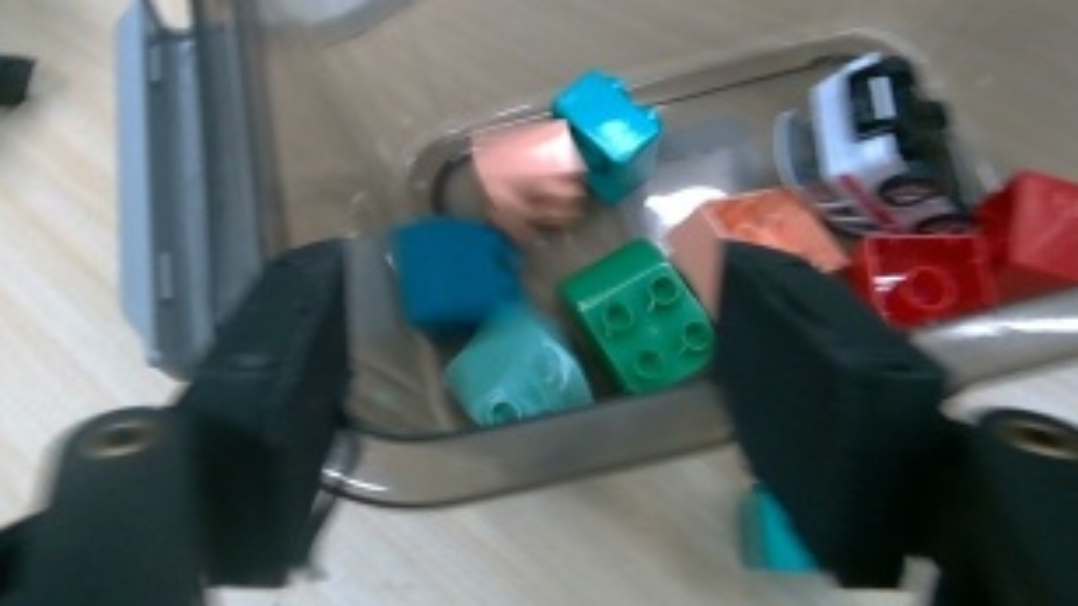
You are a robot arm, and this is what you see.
### Trimming the picture strip by strip from its bottom, does the small teal brick at (614,127) survive longer than the green brick at (635,310)? Answer in JSON.
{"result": "yes"}

### Treating the picture as a map oriented with south at the top, which is further south: the green brick at (635,310) or the small teal brick at (614,127)? Answer in JSON.
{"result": "the small teal brick"}

